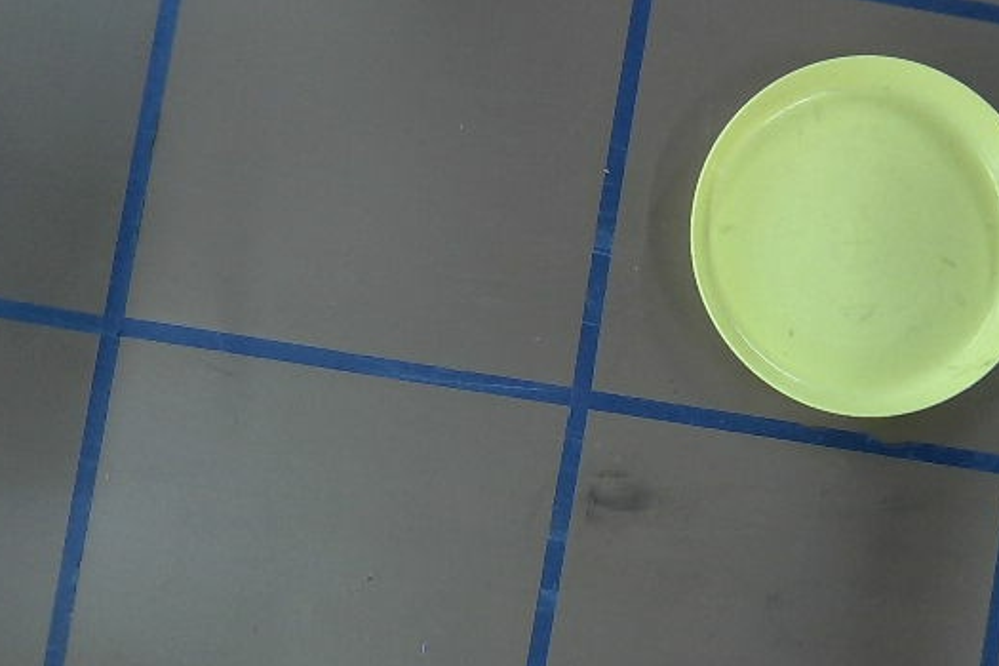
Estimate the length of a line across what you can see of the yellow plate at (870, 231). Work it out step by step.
True size ≈ 18.5 cm
Edges: (868, 56), (868, 417)
Size in the image = 417 − 56 = 361 px
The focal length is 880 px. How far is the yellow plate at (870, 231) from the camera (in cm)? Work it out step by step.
Distance = focal length × true size ÷ size in the image = 880 × 18.5 ÷ 361 = 45.1 cm
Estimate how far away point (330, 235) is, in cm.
45.6
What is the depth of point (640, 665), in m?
0.46
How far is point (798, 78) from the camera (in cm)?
45.1
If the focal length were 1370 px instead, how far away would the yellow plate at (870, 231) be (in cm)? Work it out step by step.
Distance = focal length × true size ÷ size in the image = 1370 × 18.5 ÷ 361 = 70.2 cm
